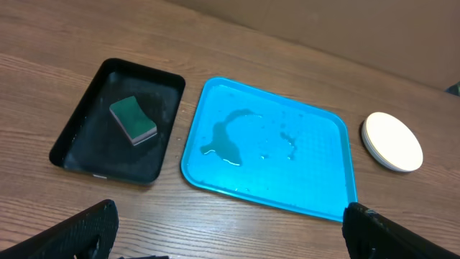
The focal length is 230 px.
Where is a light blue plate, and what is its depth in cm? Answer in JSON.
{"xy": [267, 155], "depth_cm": 55.2}
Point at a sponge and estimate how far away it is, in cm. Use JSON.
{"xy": [138, 126], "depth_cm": 47.0}
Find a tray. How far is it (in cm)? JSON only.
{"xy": [93, 150], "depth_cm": 44.8}
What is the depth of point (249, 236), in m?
0.450
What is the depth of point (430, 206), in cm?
61.2
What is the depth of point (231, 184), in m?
0.490
